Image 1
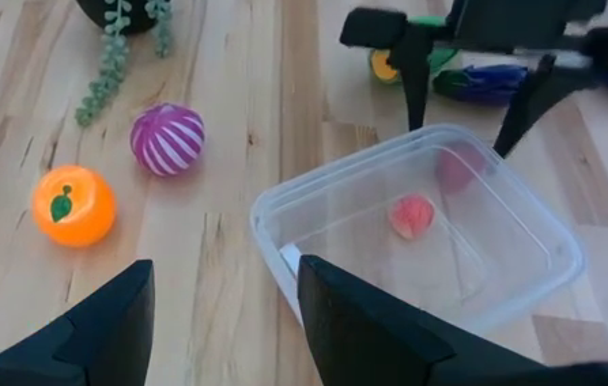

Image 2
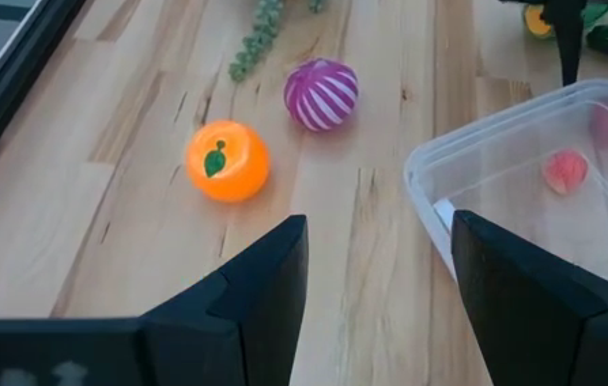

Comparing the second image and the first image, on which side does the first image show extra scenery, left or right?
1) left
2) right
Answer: 2
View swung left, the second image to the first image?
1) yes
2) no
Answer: 2
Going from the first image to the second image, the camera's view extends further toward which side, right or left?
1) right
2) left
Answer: 2
